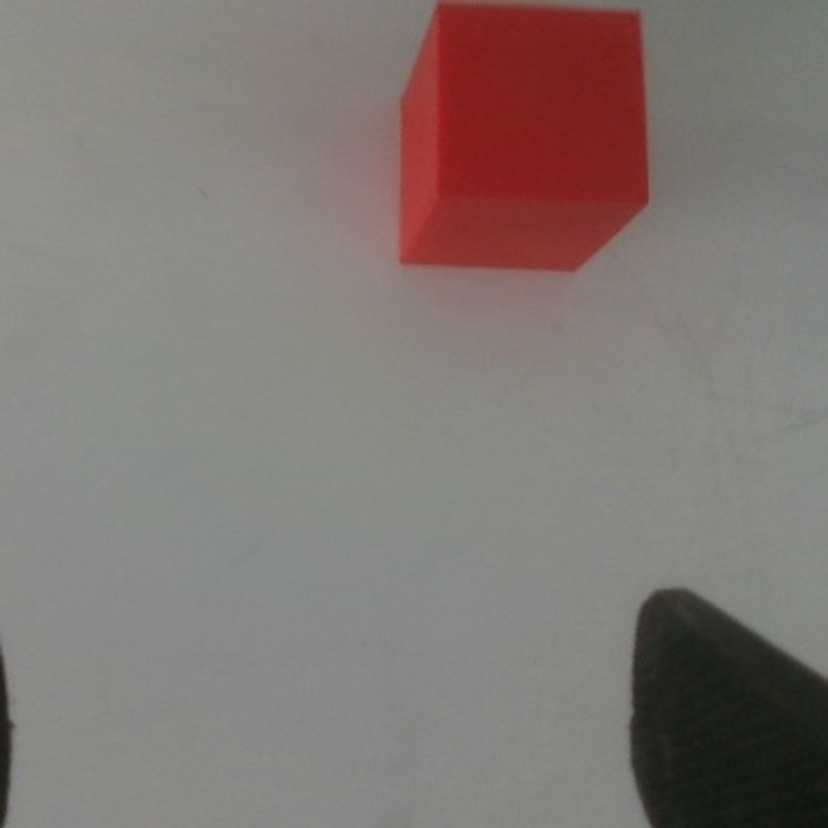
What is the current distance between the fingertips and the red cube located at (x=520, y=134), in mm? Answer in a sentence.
From the fingertips, the distance to the red cube located at (x=520, y=134) comes to 156mm.

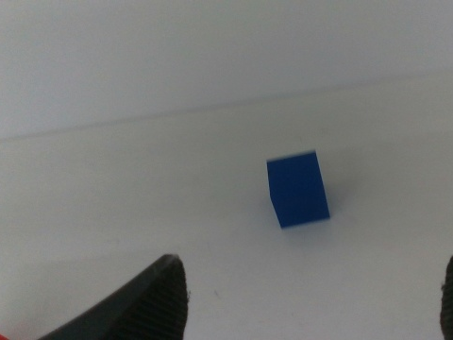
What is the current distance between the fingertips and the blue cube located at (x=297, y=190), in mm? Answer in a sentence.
From the fingertips, the distance to the blue cube located at (x=297, y=190) comes to 264mm.

